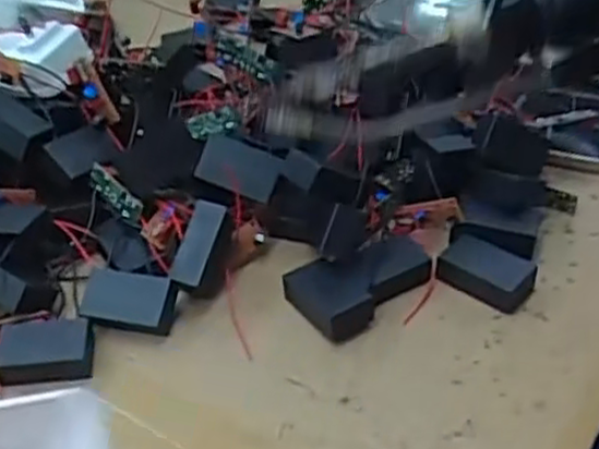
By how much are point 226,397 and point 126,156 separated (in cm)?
17.0

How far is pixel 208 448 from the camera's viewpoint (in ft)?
1.301

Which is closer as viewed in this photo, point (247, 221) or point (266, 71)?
point (247, 221)

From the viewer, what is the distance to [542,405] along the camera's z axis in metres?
0.410

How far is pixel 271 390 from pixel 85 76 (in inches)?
9.34

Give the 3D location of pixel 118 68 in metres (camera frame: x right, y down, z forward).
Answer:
(-0.117, -0.101, 0.529)

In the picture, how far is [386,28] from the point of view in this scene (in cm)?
68.8

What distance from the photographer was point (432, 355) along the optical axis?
0.437 metres

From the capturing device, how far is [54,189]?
1.648 feet

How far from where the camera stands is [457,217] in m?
0.483

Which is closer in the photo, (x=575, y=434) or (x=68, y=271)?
(x=575, y=434)

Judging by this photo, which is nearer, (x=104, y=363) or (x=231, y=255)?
(x=104, y=363)

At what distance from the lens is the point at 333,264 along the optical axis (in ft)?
1.527

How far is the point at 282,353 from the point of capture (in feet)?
1.445

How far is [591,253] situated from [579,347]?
7.8cm

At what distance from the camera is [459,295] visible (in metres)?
0.467

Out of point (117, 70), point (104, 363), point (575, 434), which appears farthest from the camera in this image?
point (117, 70)

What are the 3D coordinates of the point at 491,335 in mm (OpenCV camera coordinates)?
(103, 59, 446)

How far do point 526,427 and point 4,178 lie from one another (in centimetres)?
33.6

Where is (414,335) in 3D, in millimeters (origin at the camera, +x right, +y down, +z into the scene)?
(62, 60, 450)

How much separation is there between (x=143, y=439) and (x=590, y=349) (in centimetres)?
23.5

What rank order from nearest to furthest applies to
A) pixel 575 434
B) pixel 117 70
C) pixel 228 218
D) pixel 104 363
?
pixel 575 434 < pixel 104 363 < pixel 228 218 < pixel 117 70

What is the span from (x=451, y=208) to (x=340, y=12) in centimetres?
28.1
